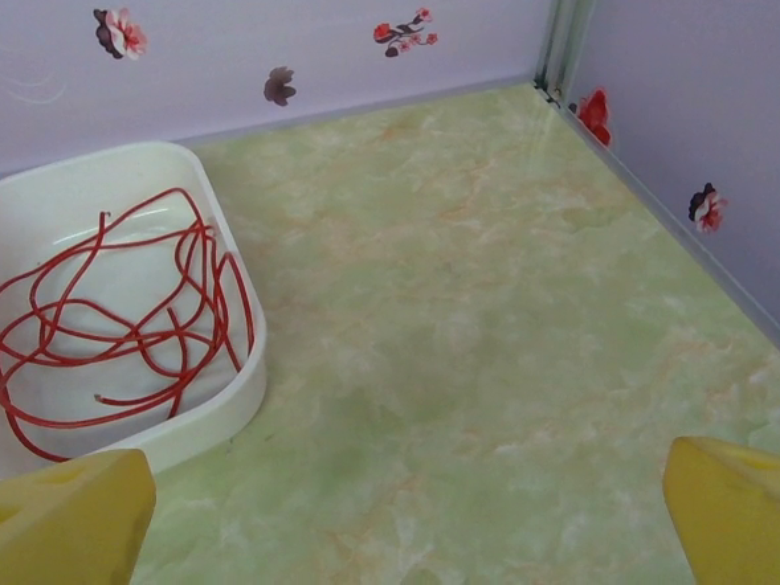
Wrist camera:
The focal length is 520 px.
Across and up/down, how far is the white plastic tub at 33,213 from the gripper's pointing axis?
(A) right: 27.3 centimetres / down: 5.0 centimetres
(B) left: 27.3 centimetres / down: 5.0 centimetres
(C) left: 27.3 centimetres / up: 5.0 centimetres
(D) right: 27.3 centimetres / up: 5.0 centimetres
(B)
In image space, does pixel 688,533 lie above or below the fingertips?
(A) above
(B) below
(B)
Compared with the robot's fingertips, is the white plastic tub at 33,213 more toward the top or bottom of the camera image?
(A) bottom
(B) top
(B)
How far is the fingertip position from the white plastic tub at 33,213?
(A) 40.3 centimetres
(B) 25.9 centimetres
(A)
